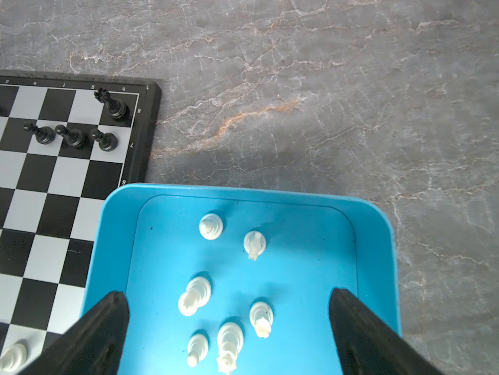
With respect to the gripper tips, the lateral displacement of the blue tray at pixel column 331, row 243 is 9 centimeters to the right.
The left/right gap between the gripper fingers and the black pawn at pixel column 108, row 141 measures 10 centimeters to the left.
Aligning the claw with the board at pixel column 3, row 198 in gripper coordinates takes 20 centimeters to the left and 3 centimeters down.
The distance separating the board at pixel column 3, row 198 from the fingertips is 23 centimeters.
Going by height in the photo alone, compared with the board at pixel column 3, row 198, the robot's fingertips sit lower.
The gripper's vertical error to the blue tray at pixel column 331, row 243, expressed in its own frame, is 5 centimeters down.
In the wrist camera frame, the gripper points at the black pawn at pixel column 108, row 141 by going up.
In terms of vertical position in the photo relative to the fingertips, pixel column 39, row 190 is further up.
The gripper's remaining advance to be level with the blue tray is 8 centimeters.
